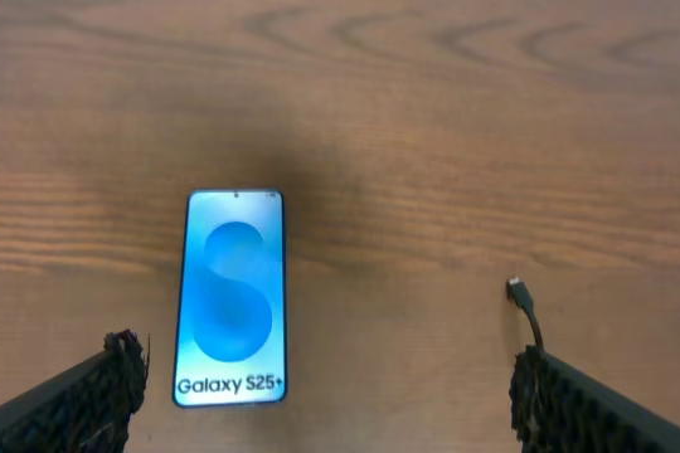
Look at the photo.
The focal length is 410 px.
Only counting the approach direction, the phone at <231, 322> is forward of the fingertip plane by 15.7 centimetres.
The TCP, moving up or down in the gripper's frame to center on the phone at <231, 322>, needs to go 11.4 centimetres down.
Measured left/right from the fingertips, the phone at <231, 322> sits 6.7 centimetres to the left.
